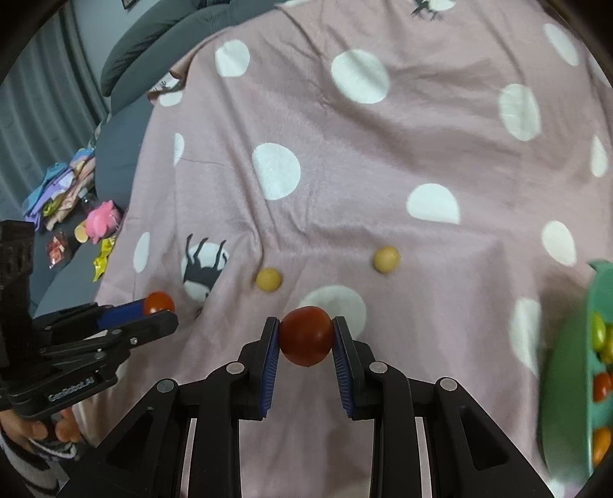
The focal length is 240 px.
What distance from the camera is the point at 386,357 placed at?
0.576 ft

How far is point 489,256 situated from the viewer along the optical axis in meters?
0.179

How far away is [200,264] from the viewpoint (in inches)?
10.59

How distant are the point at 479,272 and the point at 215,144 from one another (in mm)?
349

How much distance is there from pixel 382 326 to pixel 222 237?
20.9 centimetres

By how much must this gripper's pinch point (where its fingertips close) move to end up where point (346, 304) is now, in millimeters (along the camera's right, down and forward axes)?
(39, 4, 93)

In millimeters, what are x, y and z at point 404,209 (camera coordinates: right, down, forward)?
(114, -60, 249)

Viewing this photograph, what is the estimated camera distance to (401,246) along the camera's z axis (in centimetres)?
22.7

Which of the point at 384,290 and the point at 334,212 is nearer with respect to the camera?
the point at 384,290

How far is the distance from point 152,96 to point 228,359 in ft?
1.667

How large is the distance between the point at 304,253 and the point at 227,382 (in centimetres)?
21.4

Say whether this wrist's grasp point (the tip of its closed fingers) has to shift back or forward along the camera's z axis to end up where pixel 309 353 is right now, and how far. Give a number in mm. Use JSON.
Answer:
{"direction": "back", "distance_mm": 21}

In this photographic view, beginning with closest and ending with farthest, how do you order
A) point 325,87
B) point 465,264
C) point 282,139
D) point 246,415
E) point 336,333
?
1. point 246,415
2. point 336,333
3. point 465,264
4. point 325,87
5. point 282,139

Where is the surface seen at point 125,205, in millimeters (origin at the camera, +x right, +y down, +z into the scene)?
(-499, -156, 501)

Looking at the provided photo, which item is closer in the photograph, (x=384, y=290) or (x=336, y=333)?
(x=336, y=333)

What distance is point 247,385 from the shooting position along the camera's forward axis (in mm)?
74

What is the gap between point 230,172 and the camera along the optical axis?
0.901 ft

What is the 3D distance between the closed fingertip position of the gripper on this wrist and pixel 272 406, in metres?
0.097

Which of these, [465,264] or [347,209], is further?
[347,209]

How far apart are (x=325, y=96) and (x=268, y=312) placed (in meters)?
0.256

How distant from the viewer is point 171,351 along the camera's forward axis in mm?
225

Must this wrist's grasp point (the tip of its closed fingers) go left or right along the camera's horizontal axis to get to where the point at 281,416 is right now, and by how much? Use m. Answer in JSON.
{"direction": "left", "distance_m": 0.020}

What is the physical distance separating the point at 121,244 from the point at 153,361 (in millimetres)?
274

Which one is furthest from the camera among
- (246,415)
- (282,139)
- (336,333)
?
(282,139)

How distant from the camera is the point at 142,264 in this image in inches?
12.92

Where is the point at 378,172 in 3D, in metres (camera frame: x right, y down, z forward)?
(0.089, -0.109, 0.261)

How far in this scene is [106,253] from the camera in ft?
1.339
